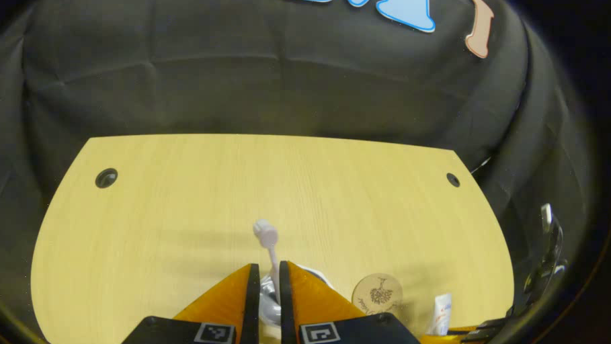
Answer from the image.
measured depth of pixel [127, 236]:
0.240m
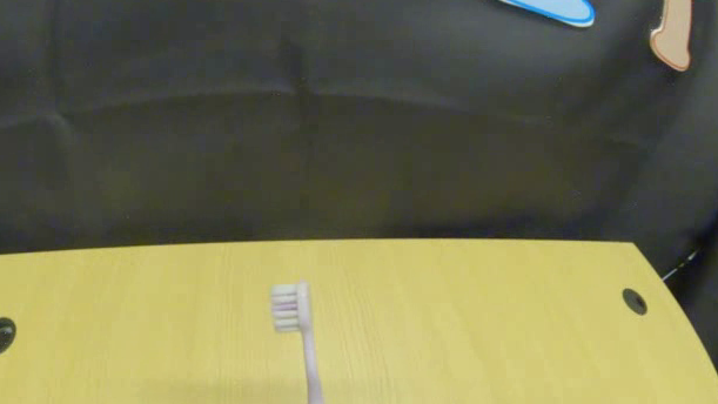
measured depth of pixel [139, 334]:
0.303m
